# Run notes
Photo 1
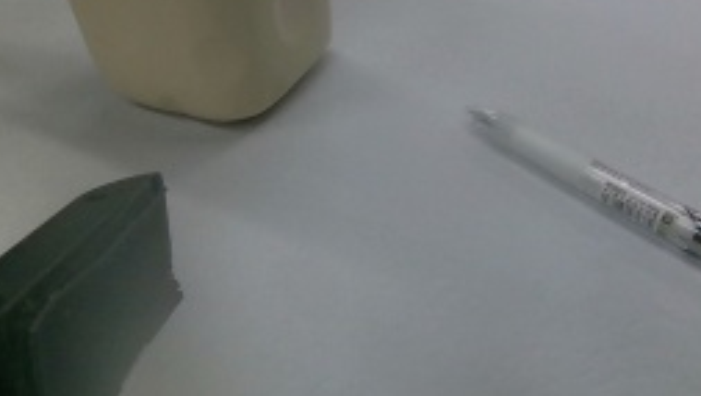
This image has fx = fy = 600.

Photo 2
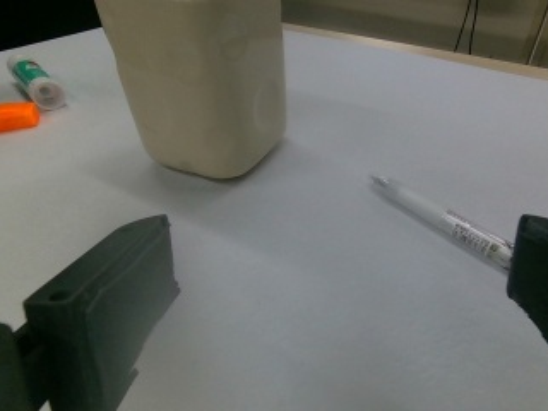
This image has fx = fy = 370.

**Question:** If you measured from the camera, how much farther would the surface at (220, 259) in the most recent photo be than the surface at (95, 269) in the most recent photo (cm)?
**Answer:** 12.0 centimetres

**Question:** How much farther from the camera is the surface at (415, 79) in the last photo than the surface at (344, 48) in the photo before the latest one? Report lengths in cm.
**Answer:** 7.3 centimetres

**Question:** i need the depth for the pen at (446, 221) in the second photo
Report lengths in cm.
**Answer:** 18.7 centimetres

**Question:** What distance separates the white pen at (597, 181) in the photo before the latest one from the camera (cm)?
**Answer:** 18.9 centimetres

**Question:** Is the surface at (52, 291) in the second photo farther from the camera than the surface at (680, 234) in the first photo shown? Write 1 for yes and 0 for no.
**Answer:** 0

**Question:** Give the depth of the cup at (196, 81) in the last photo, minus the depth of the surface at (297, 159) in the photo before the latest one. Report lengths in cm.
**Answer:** -3.0 centimetres

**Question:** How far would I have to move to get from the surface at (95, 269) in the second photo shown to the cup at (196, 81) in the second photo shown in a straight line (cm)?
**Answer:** 14.2 centimetres

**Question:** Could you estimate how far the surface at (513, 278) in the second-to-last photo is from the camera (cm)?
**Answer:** 17.3 centimetres

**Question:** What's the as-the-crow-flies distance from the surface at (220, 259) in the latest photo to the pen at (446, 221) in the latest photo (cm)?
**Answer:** 11.8 centimetres

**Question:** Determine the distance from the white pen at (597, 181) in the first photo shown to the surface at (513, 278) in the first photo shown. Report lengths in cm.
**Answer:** 4.6 centimetres

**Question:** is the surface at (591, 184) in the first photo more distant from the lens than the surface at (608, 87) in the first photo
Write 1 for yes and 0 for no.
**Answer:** 0

